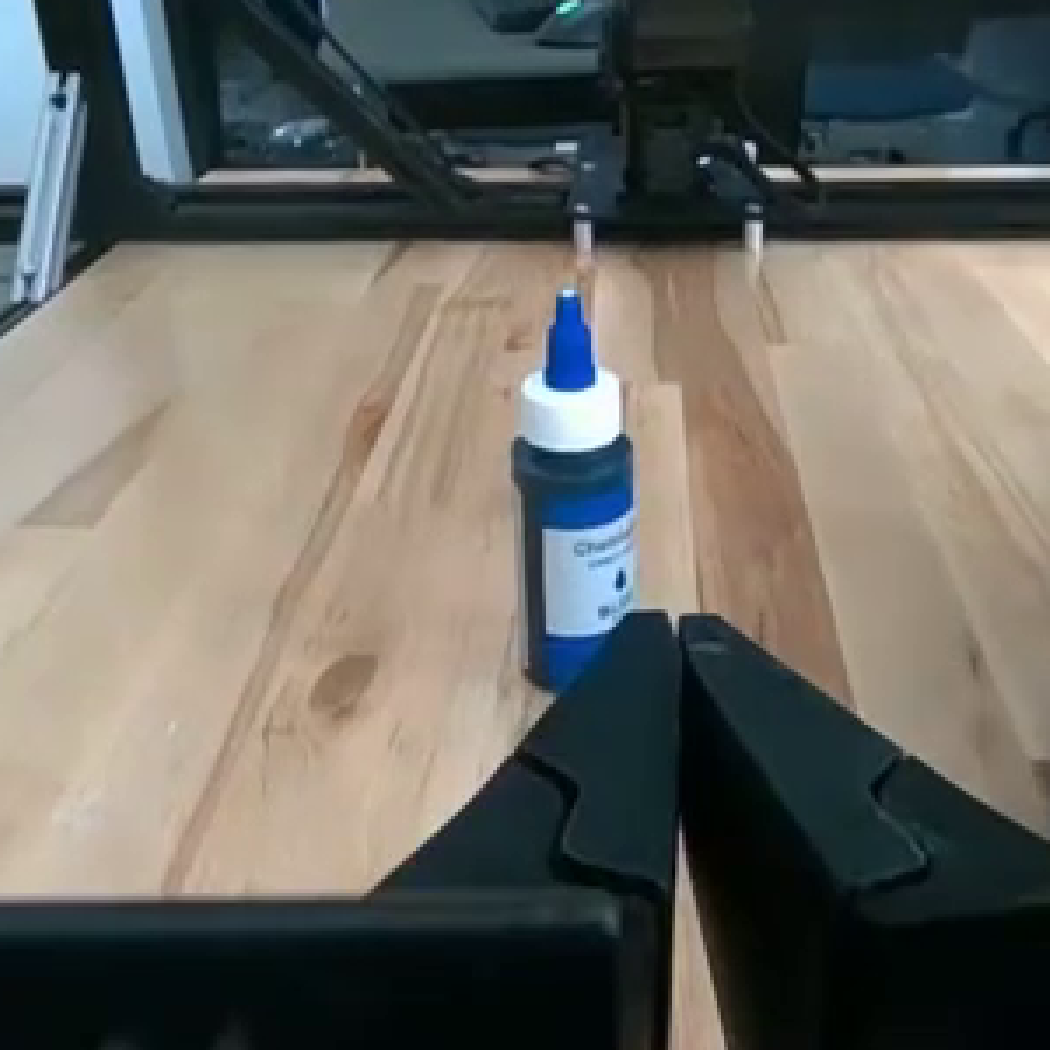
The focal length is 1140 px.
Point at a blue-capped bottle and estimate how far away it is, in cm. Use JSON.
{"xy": [568, 456], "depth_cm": 30.4}
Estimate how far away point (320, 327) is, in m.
0.613
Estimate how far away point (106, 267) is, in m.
0.712
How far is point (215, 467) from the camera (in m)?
0.473
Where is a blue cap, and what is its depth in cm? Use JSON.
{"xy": [568, 372], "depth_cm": 30.2}
